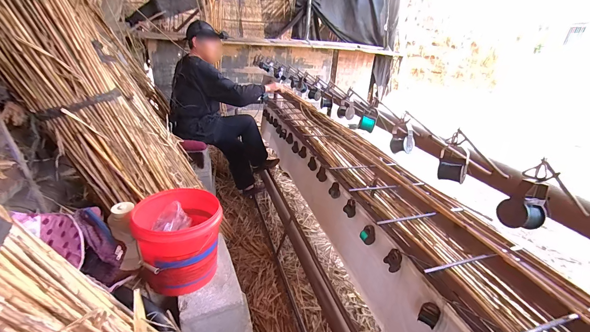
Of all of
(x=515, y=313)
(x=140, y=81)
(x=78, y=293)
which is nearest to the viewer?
(x=78, y=293)

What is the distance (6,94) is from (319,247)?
1742mm

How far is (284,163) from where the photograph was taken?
2.138 metres

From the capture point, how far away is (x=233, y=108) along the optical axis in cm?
274.1

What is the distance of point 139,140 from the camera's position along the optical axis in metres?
1.069

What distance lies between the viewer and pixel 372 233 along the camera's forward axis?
103.3cm

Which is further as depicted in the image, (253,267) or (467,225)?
(253,267)

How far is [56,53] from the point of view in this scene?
846 millimetres

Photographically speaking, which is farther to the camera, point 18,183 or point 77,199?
point 77,199

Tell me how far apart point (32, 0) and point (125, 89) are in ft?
1.977

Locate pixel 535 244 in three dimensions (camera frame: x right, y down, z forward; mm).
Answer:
(1821, 590, 2007)

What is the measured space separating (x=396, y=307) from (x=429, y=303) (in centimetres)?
19.3

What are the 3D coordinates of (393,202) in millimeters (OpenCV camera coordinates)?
(463, 169, 1244)

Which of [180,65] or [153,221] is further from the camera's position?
[180,65]

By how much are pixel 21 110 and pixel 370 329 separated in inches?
68.53

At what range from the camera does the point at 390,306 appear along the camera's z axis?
0.956 m

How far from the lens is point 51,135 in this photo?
912mm

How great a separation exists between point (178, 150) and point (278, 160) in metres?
0.832

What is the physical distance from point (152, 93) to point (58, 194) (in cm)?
141.1

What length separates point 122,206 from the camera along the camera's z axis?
865mm

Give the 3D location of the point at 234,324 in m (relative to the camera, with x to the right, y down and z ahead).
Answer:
(-0.202, 0.531, 0.890)

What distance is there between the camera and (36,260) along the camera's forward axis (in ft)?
1.354

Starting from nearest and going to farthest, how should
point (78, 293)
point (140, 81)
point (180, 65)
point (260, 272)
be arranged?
point (78, 293), point (260, 272), point (180, 65), point (140, 81)
